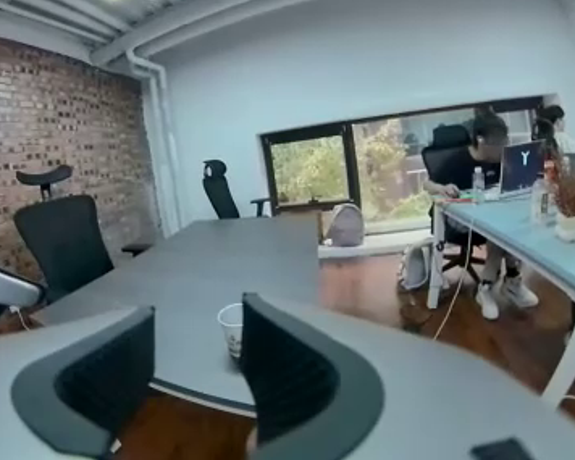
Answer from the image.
Operator: How much distance separates the camera from the surface at (349,228)?
Robot: 2.63m
Operator: Would you say the surface at (297,0) sits under 3m away from the camera? True or false?
Robot: true
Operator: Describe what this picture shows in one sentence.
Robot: It shows an office with desks, black chairs, a brick wall, and people working at a table near a window, with dark gripper fingers in the foreground.
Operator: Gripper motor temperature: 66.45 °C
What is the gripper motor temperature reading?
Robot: The gripper motor temperature is 66.45 °C.
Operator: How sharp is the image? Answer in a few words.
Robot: Slightly blurry and soft
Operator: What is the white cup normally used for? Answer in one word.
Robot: Drinking
Operator: Pick the farther one: the surface at (157,26) or the cup near (235,328).
Robot: the surface at (157,26)
Operator: Kindly provide the distance between the surface at (356,286) and the surface at (7,158).
Robot: 2.82m
